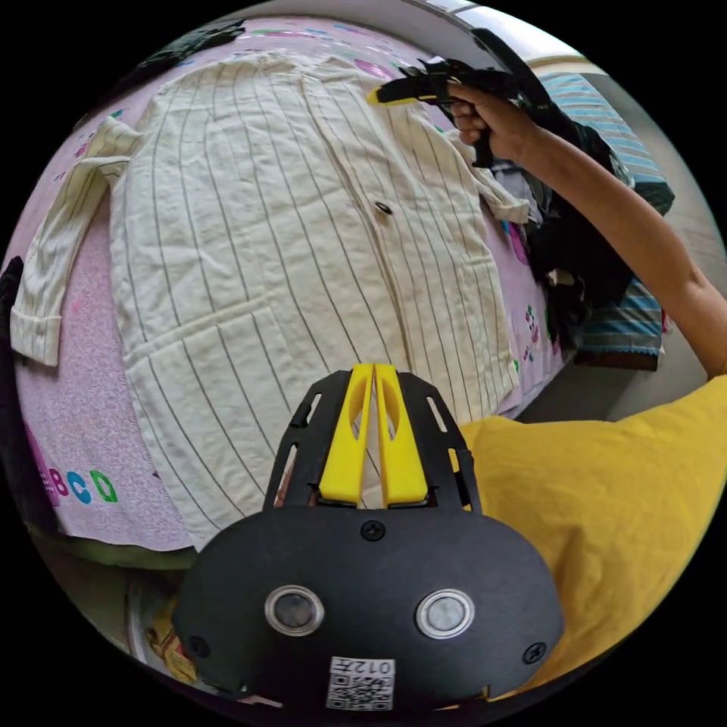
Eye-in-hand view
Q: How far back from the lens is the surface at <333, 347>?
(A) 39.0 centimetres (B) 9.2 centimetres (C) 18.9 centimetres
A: C
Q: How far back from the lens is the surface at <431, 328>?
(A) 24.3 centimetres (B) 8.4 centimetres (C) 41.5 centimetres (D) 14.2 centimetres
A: A
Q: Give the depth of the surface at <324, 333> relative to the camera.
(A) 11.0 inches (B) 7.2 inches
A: B
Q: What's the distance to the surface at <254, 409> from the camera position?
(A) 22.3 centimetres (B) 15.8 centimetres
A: B
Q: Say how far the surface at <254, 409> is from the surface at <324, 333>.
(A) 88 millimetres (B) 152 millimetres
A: A
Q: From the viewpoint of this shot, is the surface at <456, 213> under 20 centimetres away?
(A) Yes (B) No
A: B
